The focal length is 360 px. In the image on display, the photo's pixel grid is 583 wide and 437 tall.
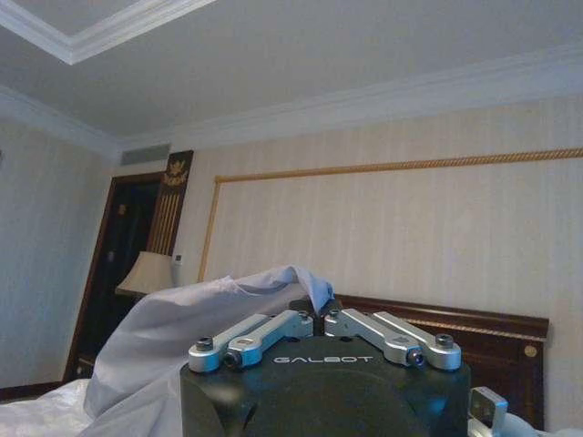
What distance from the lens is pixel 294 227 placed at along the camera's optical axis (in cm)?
238.2

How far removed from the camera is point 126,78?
2.56 meters

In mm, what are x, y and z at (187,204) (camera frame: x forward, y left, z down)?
(2998, 885, -157)

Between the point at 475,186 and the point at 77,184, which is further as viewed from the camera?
the point at 77,184

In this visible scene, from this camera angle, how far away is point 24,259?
307.7cm

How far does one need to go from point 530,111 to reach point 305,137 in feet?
4.37

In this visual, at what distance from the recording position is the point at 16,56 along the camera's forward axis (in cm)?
245.4

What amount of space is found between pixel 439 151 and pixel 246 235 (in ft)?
4.53

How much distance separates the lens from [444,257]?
185.5cm

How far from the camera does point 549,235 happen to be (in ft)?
5.39

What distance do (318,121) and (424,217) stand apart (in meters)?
1.02

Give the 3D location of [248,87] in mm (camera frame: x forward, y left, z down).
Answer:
(2497, 313, -944)

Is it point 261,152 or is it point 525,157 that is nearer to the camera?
point 525,157

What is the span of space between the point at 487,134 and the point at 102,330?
358.5cm

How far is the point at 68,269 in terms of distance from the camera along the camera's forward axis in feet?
11.10

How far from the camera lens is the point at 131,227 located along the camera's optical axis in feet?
12.18

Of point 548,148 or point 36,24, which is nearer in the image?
point 548,148

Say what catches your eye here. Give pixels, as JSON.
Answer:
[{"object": "grey cloth", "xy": [181, 327]}]
